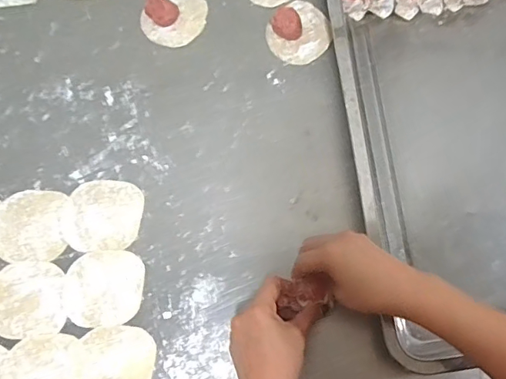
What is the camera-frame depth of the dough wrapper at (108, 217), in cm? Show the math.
Edges: (61, 218), (142, 217)
Real size across the view ≈ 8.8 cm
Apparent size = √((142 − 61)² + (218 − 217)²) = 81 px
Focal length ≈ 480 px
Depth = focal length × real size ÷ apparent size = 480 × 8.8 ÷ 81 = 52.1 cm
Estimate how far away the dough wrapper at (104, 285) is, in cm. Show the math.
Edges: (63, 290), (143, 290)
Real size across the view ≈ 8.5 cm
Apparent size = 143 − 63 = 80 px
Depth = focal length × real size ÷ apparent size = 480 × 8.5 ÷ 80 = 51.0 cm
